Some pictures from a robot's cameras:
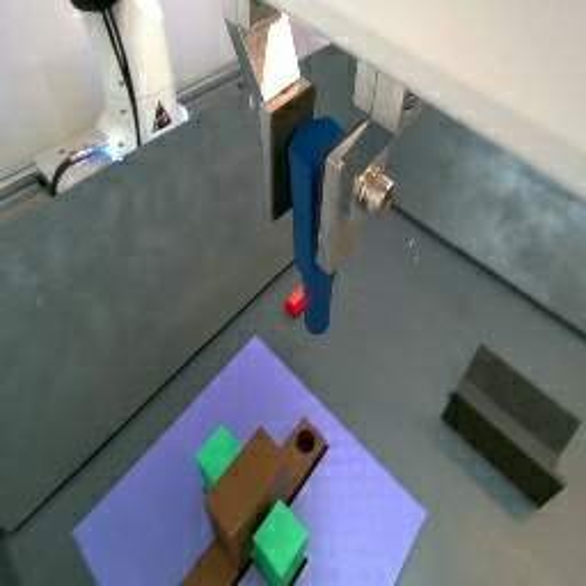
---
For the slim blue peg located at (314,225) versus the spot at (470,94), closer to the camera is the spot at (470,94).
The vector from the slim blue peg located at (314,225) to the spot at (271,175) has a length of 22 millimetres.
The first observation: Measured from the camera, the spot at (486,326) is 520 millimetres away.
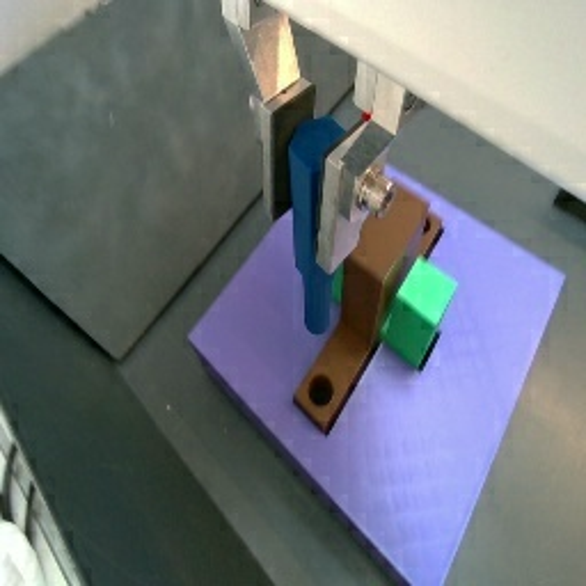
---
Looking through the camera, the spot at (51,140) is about 322 millimetres away.
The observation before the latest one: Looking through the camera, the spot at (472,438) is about 418 millimetres away.
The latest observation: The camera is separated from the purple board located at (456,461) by 249 millimetres.
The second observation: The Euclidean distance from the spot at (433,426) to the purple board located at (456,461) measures 22 millimetres.
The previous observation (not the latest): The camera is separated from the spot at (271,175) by 139 millimetres.
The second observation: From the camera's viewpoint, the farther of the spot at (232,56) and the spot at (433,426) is the spot at (232,56).
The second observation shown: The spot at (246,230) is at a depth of 420 millimetres.
